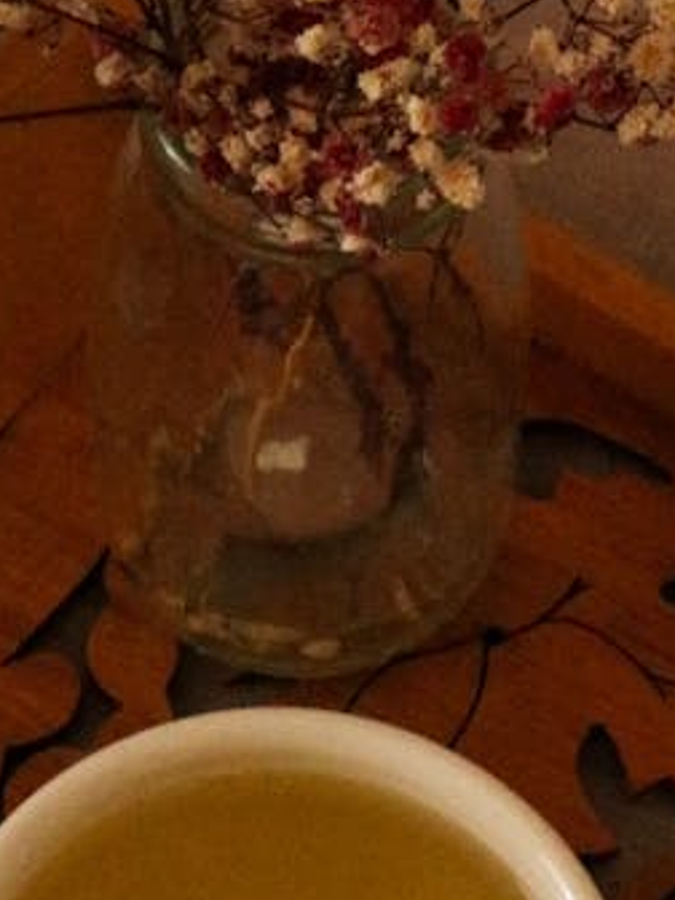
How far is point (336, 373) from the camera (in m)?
0.693
